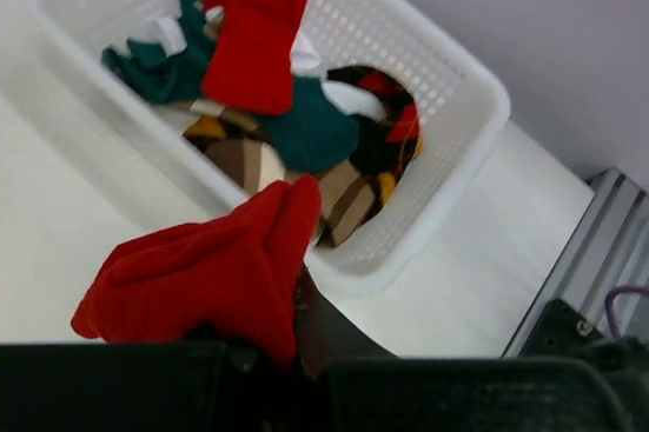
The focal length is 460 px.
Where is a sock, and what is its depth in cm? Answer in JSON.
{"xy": [246, 77], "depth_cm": 38.3}
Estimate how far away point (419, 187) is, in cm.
39.0
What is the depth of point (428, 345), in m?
0.41
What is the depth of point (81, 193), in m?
0.39
